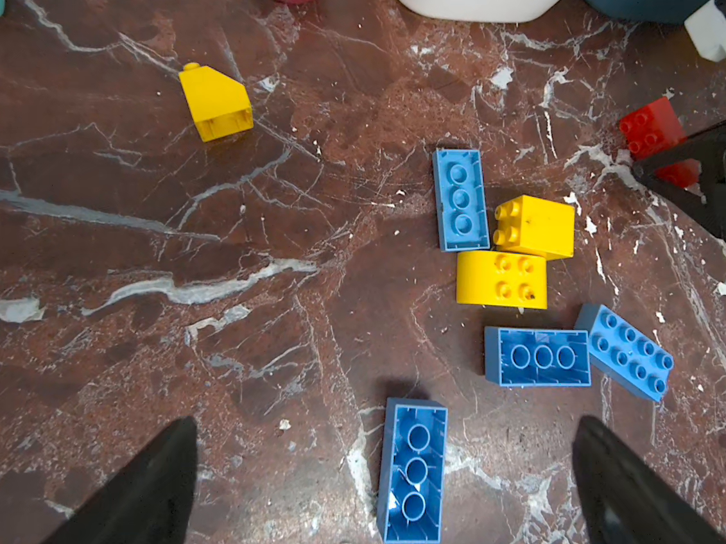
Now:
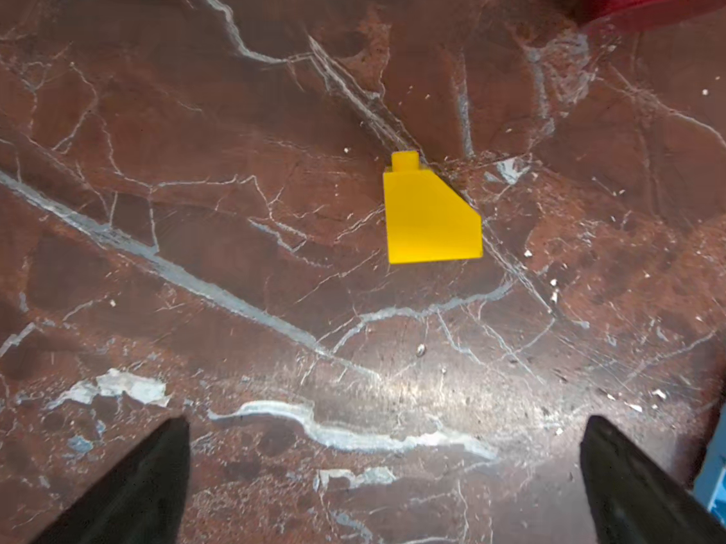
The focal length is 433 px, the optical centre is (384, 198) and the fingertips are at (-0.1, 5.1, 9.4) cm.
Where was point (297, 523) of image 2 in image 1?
[178, 380]
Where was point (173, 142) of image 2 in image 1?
[25, 113]
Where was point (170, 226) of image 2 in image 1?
[29, 172]
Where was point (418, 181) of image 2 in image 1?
[203, 74]
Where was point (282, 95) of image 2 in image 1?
[106, 69]
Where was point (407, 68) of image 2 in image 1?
[188, 40]
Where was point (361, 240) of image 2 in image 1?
[182, 147]
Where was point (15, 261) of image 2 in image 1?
out of view
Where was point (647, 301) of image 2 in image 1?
[372, 140]
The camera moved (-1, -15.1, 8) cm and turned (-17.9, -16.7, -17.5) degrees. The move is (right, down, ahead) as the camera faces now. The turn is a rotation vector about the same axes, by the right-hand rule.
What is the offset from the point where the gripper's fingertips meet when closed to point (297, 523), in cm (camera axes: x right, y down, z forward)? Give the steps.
Match in image 1: (178, 380)
Lens distortion: small
Without the rotation = (178, 380) rotated by (17.9, 16.7, 17.5) degrees = (305, 186)
Parallax in y = 186 − 523 = -337 px
Pixels from centre = 186 − 198 = -12 px
Depth = (focal length × move down − pixels from centre × move ahead) ÷ parallax = (433 × (-15.1) − (-12) × 8) ÷ (-337) = (-6538.3 − (-96)) ÷ (-337) = -6442.3 ÷ (-337) = 19.1 cm
Right of the camera ≈ -3.8 cm
Down from the camera ≈ 13.4 cm
From the fingertips = (right, down, depth) − fingertips = (-3.8, 13.4, 19.1) − (-0.1, 5.1, 9.4) = (-3.7, 8.3, 9.7) cm
Between the fingers? no
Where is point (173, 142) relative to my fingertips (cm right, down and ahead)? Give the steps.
Match in image 1: (25, 113)
Lens distortion: small
Without the rotation = (25, 113) rotated by (17.9, 16.7, 17.5) degrees = (224, -99)
Parallax in y = -99 − 142 = -241 px
Pixels from centre = -99 − 198 = -297 px
Depth = (focal length × move down − pixels from centre × move ahead) ÷ parallax = (433 × (-15.1) − (-297) × 8) ÷ (-241) = (-6538.3 − (-2376)) ÷ (-241) = -4162.3 ÷ (-241) = 17.3 cm
Right of the camera = (x − centre x) × depth ÷ focal length = (173 − 384) × 17.3 ÷ 433 = -8.4 cm
Down from the camera = (y − centre y) × depth ÷ focal length = (142 − 198) × 17.3 ÷ 433 = -2.2 cm
From the fingertips = (right, down, depth) − fingertips = (-8.4, -2.2, 17.3) − (-0.1, 5.1, 9.4) = (-8.3, -7.3, 7.9) cm
Between the fingers? no
